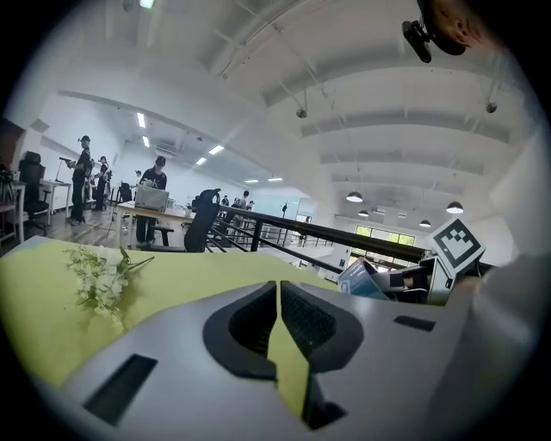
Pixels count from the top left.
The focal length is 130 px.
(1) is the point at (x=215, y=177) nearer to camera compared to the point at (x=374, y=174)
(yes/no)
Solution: No.
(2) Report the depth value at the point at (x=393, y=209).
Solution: The point at (x=393, y=209) sits about 14.8 ft away.
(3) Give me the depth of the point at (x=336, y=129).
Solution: About 9.3 ft from the camera.
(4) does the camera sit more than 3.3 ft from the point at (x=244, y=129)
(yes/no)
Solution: Yes.
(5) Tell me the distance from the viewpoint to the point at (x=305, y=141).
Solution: Roughly 12.5 ft from the viewpoint.
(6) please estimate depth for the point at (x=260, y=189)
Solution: That's 18.5 ft.
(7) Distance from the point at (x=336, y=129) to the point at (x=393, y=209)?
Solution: Approximately 14.3 ft.
